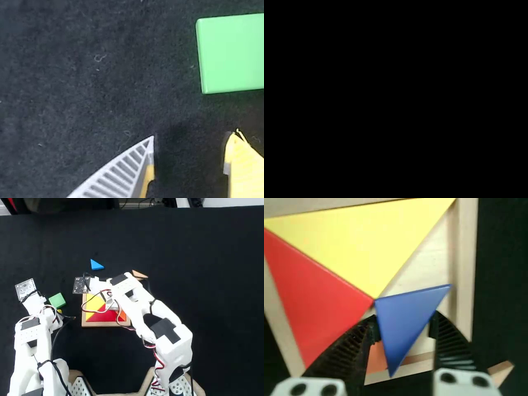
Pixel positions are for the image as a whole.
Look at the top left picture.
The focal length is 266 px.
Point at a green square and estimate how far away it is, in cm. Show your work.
Position in the image: (235, 51)
Edge pixels: (233, 15), (240, 91)
Apparent size = √((240 - 233)² + (91 - 15)²) = 76 px
Real size ≈ 3.5 cm
Depth = focal length × real size / apparent size = 266 × 3.5 / 76 = 12.2 cm
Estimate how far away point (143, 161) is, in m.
0.109
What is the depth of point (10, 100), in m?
0.131
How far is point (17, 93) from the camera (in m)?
0.131
